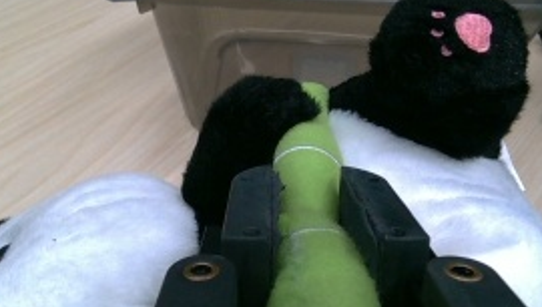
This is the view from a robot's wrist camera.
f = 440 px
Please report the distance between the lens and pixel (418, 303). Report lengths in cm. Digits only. 7.5
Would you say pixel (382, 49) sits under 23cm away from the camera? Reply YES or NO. YES
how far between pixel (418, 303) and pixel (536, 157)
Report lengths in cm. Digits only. 29.1
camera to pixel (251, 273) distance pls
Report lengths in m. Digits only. 0.075
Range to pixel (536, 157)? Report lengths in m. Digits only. 0.313
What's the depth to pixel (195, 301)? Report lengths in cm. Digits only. 6.2
